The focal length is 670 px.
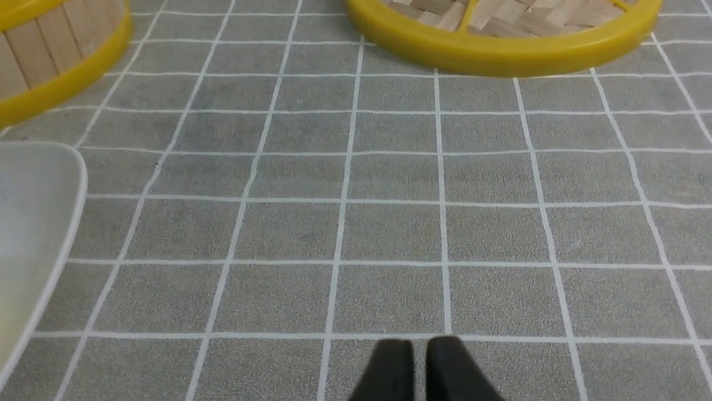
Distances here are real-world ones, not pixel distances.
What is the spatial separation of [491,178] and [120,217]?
0.606 feet

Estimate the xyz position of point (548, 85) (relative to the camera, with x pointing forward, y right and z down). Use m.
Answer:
(0.405, 0.118, -0.070)

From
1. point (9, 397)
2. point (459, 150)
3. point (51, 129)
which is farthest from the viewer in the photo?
point (51, 129)

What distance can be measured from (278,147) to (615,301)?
192mm

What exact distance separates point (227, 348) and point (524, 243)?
0.139 metres

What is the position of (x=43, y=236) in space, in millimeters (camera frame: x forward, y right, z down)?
(307, -139, 16)

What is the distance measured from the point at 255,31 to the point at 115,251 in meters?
0.217

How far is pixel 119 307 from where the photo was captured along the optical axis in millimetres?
289

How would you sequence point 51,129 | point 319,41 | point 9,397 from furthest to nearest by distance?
point 319,41 → point 51,129 → point 9,397

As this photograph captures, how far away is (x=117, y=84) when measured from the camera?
42.6 centimetres

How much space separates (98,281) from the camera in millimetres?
300

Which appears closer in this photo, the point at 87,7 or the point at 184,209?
the point at 184,209

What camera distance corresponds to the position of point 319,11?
49.2 centimetres

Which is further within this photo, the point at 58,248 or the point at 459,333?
the point at 58,248

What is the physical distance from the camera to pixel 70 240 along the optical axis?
28.8cm

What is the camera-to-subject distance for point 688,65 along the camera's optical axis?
415 millimetres

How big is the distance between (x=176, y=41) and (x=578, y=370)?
0.343 metres

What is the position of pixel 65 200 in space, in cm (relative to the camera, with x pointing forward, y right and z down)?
(31.0, -13.0, 0.0)

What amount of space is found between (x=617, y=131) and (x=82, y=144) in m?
0.295

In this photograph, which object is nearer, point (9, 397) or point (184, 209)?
point (9, 397)

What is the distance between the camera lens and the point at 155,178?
0.352 metres

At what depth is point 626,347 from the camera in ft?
0.848

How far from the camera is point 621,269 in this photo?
0.949ft
